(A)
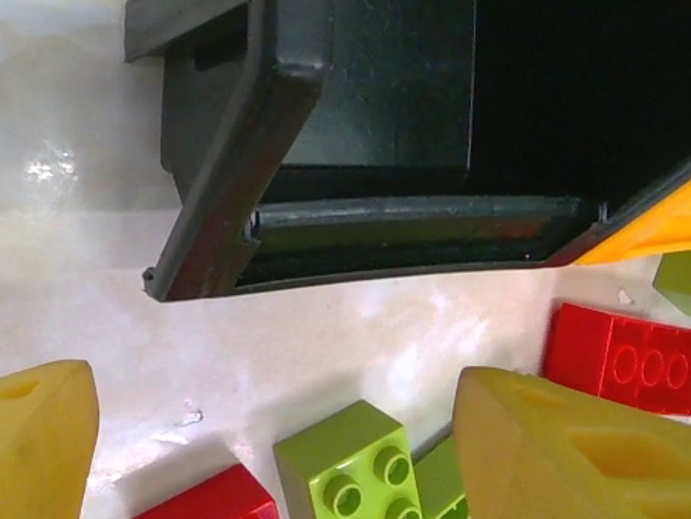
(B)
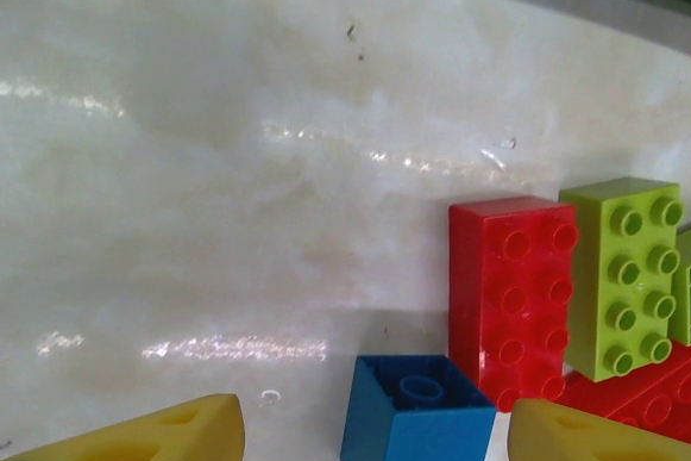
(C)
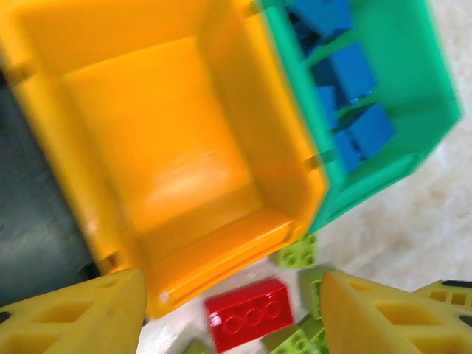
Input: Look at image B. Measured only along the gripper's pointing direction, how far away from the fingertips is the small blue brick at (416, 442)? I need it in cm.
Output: Approx. 1.9 cm.
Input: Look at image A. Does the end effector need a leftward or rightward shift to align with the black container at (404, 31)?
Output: It's right for the black container at (404, 31).
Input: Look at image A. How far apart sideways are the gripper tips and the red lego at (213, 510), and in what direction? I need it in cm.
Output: Roughly 1.5 cm to the left for the red lego at (213, 510).
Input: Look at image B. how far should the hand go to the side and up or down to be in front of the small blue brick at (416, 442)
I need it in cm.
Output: Shift 1.1 cm to the right and 2.7 cm down.
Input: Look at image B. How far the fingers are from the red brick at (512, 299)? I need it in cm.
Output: Close to 6.1 cm.
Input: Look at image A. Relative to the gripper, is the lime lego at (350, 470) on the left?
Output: No
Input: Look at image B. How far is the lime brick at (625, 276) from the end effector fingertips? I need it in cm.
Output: approx 10.0 cm
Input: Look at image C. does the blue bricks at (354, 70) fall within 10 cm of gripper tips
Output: No
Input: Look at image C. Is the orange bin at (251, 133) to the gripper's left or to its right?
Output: Right!
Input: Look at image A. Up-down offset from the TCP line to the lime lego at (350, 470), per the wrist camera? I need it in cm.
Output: Looks like 6.4 cm down.
